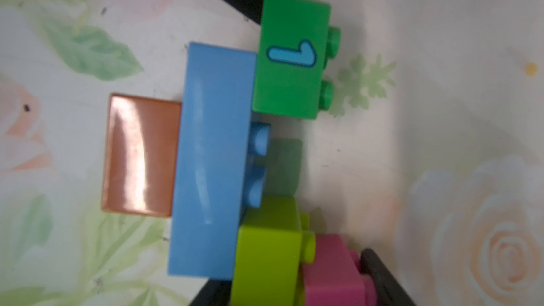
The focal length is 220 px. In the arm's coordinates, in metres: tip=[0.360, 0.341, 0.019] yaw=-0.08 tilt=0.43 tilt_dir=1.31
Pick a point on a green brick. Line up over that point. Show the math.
Green brick: at (291, 54)
Going straight down, the gripper lands at: (302, 257)
Offset right in the picture ≈ -0.007 m
Offset up in the picture ≈ 0.074 m
Picture right, in the arm's axes = (cos(yaw), sin(yaw)) = (cos(-0.08), sin(-0.08)) = (0.997, -0.080)
Picture up, in the arm's axes = (-sin(yaw), cos(yaw)) = (0.080, 0.997)
Move = offset right × picture right + offset up × picture up = -0.007 × (0.997, -0.080) + 0.074 × (0.080, 0.997) = (-0.001, 0.074) m
Target = tip + move = (0.360, 0.341) + (-0.001, 0.074) = (0.359, 0.415) m
Distance to move = √((-0.001)² + 0.074²) = 0.074 m
Already lined up (within 0.02 m)? 0.074 ≥ 0.02, so no
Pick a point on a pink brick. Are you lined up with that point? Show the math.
Pink brick: at (332, 280)
Going straight down, the gripper lands at: (302, 257)
Offset right in the picture ≈ 0.008 m
Offset up in the picture ≈ 0.006 m, ignoring height (the point only appears below the landing spot because of the viewpoint)
Picture right, in the arm's axes = (cos(yaw), sin(yaw)) = (cos(-0.08), sin(-0.08)) = (0.997, -0.080)
Picture up, in the arm's axes = (-sin(yaw), cos(yaw)) = (0.080, 0.997)
Move = offset right × picture right + offset up × picture up = 0.008 × (0.997, -0.080) + 0.006 × (0.080, 0.997) = (0.008, 0.005) m
Target = tip + move = (0.360, 0.341) + (0.008, 0.005) = (0.368, 0.346) m
Distance to move = √(0.008² + 0.005²) = 0.009 m
Lined up (within 0.02 m)? 0.009 < 0.02, so yes
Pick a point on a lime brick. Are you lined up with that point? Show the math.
Lime brick: at (267, 259)
Going straight down, the gripper lands at: (302, 257)
Offset right in the picture ≈ -0.013 m
Offset up in the picture ≈ 0.014 m
Picture right, in the arm's axes = (cos(yaw), sin(yaw)) = (cos(-0.08), sin(-0.08)) = (0.997, -0.080)
Picture up, in the arm's axes = (-sin(yaw), cos(yaw)) = (0.080, 0.997)
Move = offset right × picture right + offset up × picture up = -0.013 × (0.997, -0.080) + 0.014 × (0.080, 0.997) = (-0.012, 0.015) m
Target = tip + move = (0.360, 0.341) + (-0.012, 0.015) = (0.348, 0.356) m
Distance to move = √((-0.012)² + 0.015²) = 0.019 m
Lined up (within 0.02 m)? 0.019 < 0.02, so yes
